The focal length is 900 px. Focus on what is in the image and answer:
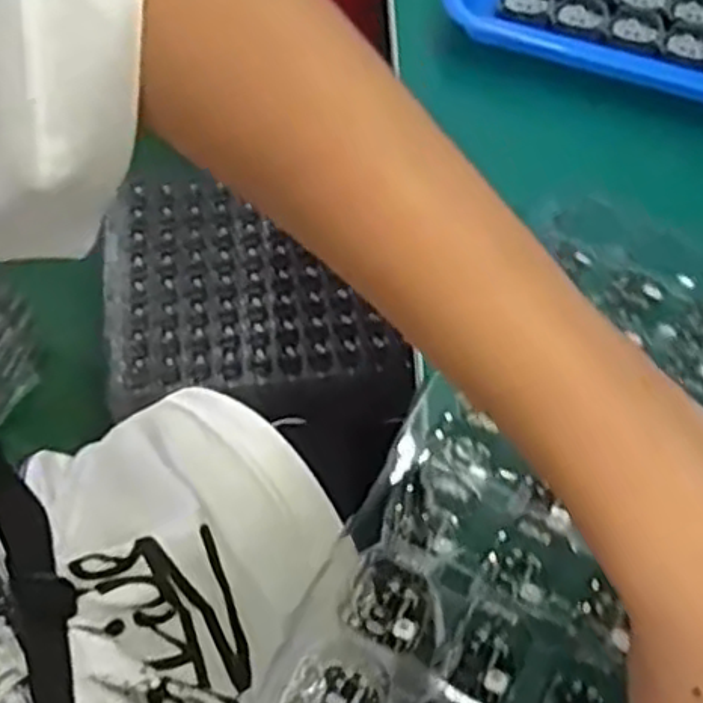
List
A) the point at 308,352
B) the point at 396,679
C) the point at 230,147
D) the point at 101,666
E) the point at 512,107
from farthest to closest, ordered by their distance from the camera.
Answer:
the point at 308,352 → the point at 512,107 → the point at 101,666 → the point at 396,679 → the point at 230,147

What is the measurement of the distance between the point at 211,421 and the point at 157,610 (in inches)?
3.88

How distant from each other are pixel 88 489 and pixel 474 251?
0.31 metres

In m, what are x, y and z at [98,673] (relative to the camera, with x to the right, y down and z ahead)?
(-0.109, 0.139, 0.407)

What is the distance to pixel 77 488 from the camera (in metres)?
0.45

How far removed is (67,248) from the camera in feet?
0.88

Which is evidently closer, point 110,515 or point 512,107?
point 110,515

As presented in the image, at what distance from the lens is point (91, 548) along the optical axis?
16.83 inches

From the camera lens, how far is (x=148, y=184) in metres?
1.04

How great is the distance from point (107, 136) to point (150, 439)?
0.27 m

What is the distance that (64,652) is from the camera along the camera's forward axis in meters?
0.41

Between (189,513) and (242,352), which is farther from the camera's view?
(242,352)

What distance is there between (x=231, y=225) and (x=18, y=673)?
2.256 ft

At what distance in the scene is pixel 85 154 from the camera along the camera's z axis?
8.57 inches

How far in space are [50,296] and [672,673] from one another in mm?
1059

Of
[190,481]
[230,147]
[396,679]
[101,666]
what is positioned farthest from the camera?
[190,481]

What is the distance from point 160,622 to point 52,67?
0.31 m

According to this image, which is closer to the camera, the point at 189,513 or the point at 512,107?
the point at 189,513

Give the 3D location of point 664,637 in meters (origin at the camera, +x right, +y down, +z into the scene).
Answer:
(0.066, 0.060, 0.193)

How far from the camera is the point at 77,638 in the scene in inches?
16.24

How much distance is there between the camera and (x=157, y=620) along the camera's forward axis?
43.9 cm

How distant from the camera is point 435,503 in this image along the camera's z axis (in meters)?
0.31

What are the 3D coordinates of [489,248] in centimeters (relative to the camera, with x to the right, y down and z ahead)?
(2.9, -2.2, 18.8)
